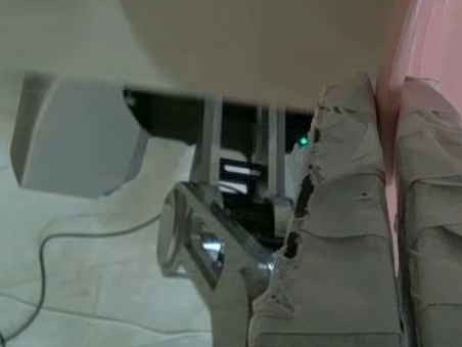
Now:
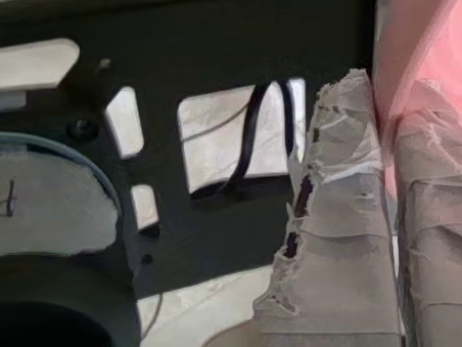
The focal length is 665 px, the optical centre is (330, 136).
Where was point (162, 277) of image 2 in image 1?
out of view
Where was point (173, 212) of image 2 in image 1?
out of view
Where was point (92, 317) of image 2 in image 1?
out of view
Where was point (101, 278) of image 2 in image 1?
out of view
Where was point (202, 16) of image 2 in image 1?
out of view
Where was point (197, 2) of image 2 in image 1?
out of view
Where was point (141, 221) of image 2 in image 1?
out of view
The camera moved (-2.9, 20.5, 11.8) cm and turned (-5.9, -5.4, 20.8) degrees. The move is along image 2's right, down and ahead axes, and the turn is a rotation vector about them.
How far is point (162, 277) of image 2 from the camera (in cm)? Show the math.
Same point in image 1: out of view, so can't triangulate
Depth by eye ≈ 30.6 cm
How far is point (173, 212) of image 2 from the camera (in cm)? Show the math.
Same point in image 1: out of view, so can't triangulate
Depth by eye ≈ 28.9 cm
